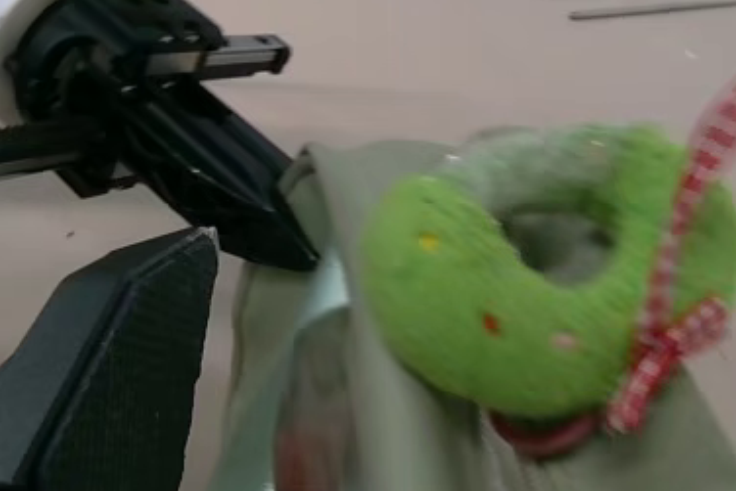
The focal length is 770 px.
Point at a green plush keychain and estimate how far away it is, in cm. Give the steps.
Pixel: (529, 343)
Endpoints: (567, 127), (649, 397)
Apparent size = sqrt((649 - 567)^2 + (397 - 127)^2) = 282 px
Real size ≈ 4.5 cm
Depth = focal length * real size / apparent size = 770 * 4.5 / 282 = 12.3 cm
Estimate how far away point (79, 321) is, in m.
0.071
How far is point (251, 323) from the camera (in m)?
0.209
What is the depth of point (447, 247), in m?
0.122
